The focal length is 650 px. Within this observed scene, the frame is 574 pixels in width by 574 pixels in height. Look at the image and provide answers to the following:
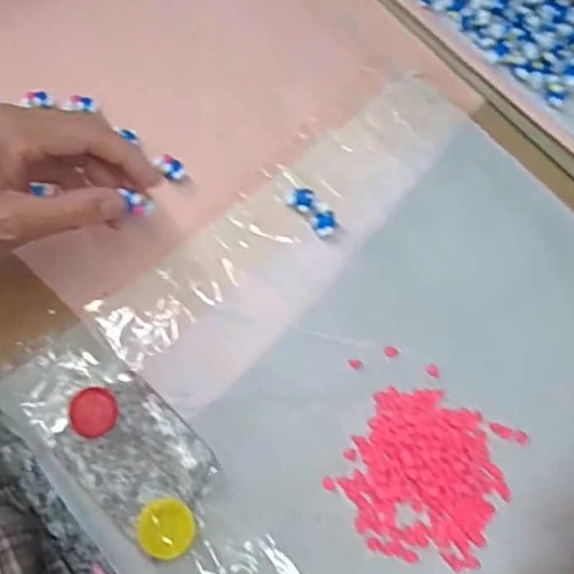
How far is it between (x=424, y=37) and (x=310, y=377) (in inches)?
10.16

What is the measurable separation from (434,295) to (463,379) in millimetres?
54

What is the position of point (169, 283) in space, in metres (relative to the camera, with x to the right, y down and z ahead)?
(-0.072, -0.002, 0.394)

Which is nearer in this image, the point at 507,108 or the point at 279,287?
the point at 279,287

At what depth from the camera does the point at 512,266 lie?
0.431 m

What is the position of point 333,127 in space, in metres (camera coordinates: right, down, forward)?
(0.032, -0.109, 0.442)

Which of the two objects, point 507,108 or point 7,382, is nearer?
point 7,382

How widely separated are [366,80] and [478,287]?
165 mm

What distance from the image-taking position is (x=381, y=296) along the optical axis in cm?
40.8

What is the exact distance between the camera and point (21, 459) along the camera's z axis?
14.31 inches

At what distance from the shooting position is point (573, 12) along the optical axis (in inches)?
17.64

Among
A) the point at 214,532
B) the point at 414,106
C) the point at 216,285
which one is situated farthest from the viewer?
the point at 414,106

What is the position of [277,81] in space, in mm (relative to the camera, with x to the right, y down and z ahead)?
(-7, -145, 453)

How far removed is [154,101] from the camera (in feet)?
1.414

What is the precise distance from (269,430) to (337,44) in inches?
10.89

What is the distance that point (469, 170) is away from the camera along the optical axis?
1.446 ft

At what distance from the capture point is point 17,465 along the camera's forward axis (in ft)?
1.191

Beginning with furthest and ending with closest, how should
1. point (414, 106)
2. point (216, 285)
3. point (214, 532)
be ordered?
point (414, 106) > point (216, 285) > point (214, 532)

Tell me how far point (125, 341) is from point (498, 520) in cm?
23.6

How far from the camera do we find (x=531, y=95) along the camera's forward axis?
17.66 inches

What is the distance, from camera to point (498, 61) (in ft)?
1.486

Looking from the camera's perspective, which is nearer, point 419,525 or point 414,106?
point 419,525

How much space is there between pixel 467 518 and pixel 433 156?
22.7cm
